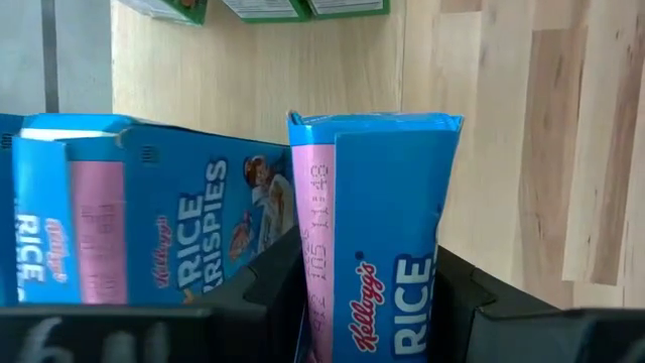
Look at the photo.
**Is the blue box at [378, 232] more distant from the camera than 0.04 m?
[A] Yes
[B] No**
A

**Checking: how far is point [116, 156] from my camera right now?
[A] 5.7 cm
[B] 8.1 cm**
B

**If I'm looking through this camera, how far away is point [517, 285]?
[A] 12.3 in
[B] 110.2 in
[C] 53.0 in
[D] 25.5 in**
A

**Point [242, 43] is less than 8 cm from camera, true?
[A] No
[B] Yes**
A

